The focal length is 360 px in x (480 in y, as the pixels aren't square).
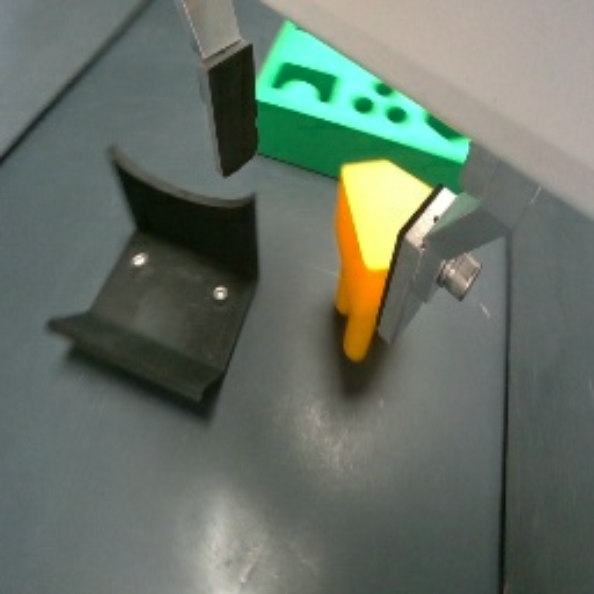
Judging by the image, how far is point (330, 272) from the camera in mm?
322

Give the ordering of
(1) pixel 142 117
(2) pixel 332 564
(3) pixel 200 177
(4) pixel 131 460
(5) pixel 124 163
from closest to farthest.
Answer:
1. (2) pixel 332 564
2. (4) pixel 131 460
3. (5) pixel 124 163
4. (3) pixel 200 177
5. (1) pixel 142 117

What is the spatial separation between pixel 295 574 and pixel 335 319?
144 millimetres

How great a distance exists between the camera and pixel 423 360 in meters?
0.288

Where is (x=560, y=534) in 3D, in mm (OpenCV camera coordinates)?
(157, 104, 209)

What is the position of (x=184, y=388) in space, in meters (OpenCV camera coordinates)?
(-0.069, 0.045, 0.235)

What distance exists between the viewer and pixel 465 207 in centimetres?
9.9

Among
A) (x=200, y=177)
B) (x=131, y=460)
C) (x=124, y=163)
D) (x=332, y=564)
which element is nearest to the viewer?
(x=332, y=564)

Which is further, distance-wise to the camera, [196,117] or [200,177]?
[196,117]

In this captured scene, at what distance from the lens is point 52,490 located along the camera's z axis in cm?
23.9

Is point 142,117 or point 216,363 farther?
point 142,117

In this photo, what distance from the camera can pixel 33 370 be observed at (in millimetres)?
275

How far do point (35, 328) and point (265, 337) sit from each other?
0.609 ft

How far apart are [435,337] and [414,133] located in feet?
0.462

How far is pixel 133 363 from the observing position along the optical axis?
242mm

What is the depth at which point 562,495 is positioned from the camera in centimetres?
21.7

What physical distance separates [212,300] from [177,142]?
0.167 meters

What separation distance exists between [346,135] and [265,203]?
0.090 m

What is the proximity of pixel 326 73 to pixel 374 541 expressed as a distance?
0.320m

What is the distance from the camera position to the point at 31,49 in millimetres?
397

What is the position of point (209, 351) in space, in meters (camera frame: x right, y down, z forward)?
(-0.062, 0.032, 0.279)

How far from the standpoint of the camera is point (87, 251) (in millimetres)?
324

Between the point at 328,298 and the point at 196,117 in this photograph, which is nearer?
the point at 328,298
